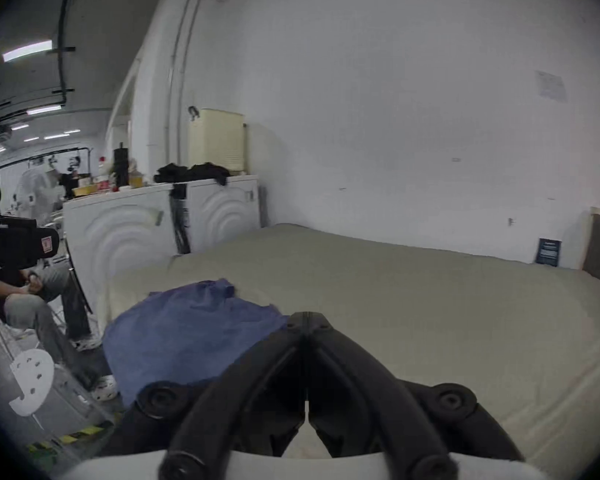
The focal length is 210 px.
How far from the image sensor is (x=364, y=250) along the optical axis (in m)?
0.938

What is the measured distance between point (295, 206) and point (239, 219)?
15.57 inches

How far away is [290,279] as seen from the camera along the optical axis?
70.1cm

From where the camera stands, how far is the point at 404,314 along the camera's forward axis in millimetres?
486

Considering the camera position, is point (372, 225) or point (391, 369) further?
point (372, 225)

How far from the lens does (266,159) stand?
4.842 ft

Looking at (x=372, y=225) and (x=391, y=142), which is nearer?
(x=391, y=142)

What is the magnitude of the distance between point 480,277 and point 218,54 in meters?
2.730

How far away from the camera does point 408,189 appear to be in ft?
3.228

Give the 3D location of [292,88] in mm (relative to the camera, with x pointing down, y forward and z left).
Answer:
(-1036, 1187, 65)

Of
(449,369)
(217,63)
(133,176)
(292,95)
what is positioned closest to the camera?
(449,369)

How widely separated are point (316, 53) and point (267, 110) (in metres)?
0.561

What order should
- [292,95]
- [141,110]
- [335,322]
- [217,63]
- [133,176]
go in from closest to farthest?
[335,322] → [133,176] → [292,95] → [141,110] → [217,63]

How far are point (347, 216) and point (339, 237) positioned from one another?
0.168m

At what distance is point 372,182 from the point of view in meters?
1.087

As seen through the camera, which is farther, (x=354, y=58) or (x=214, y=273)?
(x=354, y=58)

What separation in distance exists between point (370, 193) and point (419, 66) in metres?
0.801

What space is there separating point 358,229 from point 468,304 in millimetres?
805

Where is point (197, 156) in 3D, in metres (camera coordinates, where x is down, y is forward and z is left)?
(-0.568, 1.271, 0.723)

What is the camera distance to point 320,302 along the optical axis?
573mm

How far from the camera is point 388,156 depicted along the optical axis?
996 millimetres

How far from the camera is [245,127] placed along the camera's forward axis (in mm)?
1517

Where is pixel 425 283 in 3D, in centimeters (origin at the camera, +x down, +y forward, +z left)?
(15.4, 61.9, -42.3)
